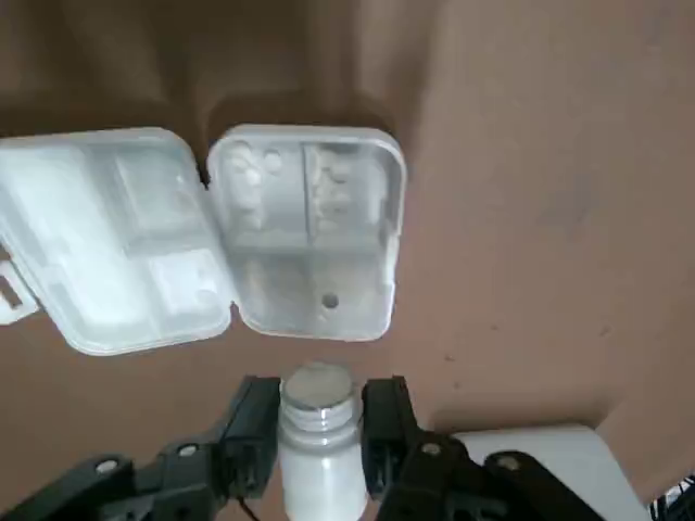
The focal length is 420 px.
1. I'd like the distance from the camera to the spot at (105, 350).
20.6 centimeters
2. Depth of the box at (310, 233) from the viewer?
18.0 centimeters
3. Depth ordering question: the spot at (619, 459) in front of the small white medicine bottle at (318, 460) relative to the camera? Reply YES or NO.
NO
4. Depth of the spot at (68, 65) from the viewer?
14.5 centimeters
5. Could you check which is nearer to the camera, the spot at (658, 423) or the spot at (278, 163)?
the spot at (278, 163)
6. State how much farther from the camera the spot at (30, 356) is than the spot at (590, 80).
7.7 centimeters
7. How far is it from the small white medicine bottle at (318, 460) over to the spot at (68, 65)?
15.6 centimeters
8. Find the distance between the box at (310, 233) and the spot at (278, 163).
3.4 centimeters
